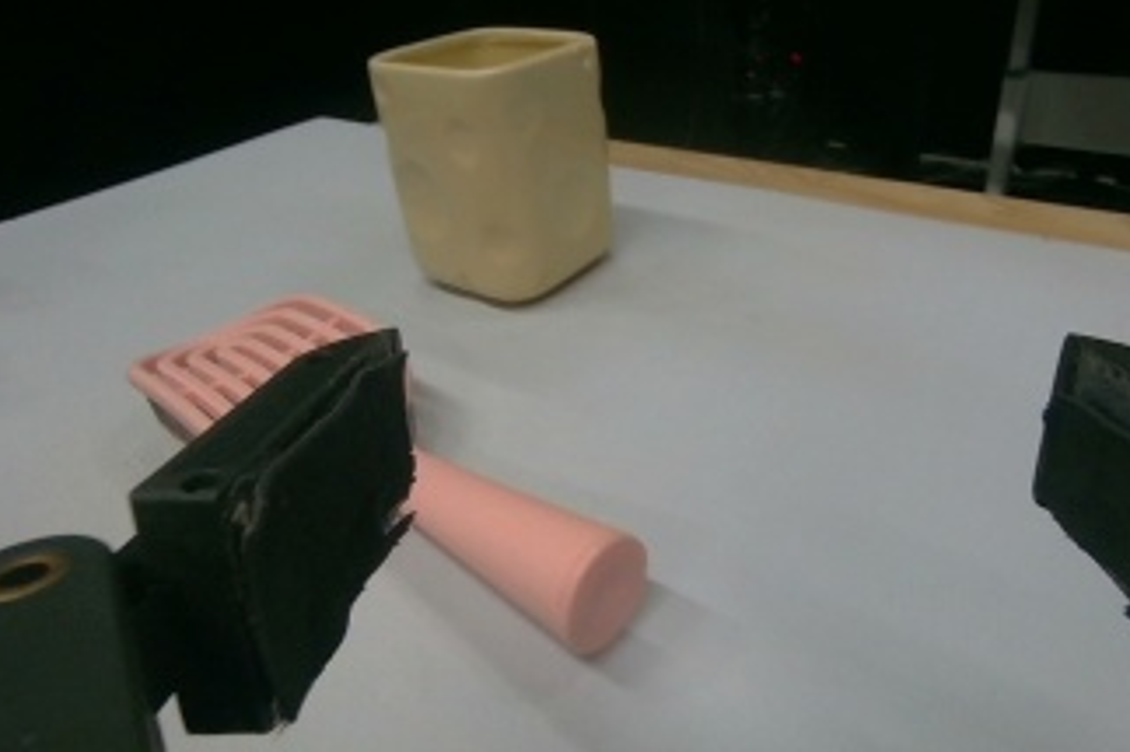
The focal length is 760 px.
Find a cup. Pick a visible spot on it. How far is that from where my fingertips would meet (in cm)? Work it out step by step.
Where the fingertips would meet: at (706, 375), depth ≈ 11.2 cm
Cup: at (484, 92), depth ≈ 30.4 cm
Forward = object depth − fingertip depth = 30.4 − 11.2 = 19.2 cm
Right of the fingertips ≈ -7.3 cm
Down from the fingertips ≈ -10.2 cm
Distance = √(forward² + right² + down²) = √(19.2² + (-7.3)² + (-10.2)²) = 22.9 cm
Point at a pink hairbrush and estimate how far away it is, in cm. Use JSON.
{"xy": [561, 564], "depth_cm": 18.5}
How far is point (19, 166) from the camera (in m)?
0.73
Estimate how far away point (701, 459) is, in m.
0.26
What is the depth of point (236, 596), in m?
0.06
